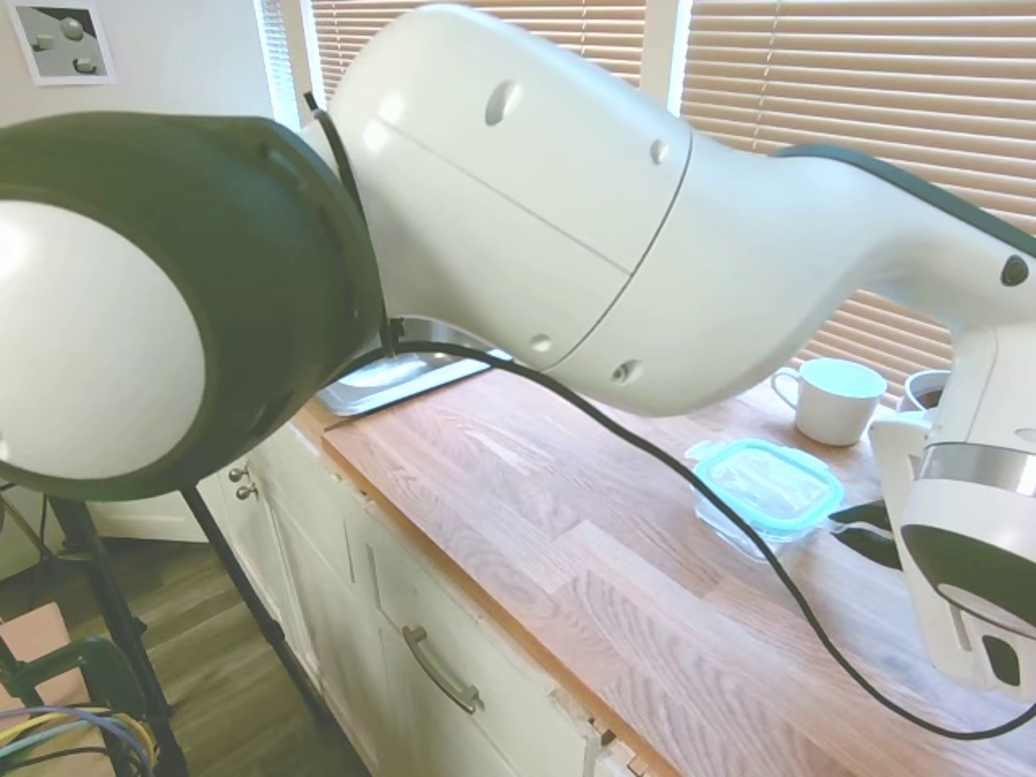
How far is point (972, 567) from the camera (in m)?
0.291
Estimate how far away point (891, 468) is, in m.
0.487
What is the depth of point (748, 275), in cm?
18.9
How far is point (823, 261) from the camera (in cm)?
20.6
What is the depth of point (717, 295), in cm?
18.6
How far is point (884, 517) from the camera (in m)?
0.515
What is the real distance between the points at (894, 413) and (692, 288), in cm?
37.9
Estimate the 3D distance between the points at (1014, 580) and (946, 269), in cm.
14.1
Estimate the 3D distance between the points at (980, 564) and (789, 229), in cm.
20.0
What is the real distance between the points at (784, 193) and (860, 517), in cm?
43.6
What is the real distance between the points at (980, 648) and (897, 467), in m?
0.129
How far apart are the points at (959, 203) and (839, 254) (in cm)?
9.5
